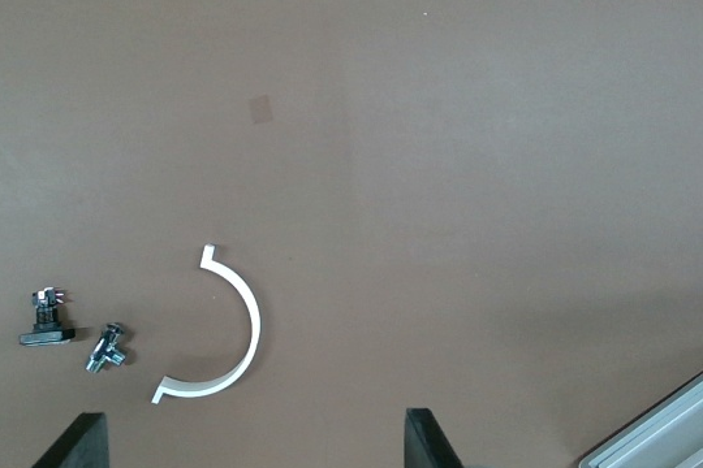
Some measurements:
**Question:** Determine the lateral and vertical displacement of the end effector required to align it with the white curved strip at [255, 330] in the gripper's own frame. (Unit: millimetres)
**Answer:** Left by 30 mm / down by 88 mm

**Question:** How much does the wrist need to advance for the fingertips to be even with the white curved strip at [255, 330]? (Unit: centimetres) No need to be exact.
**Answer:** About 41 cm

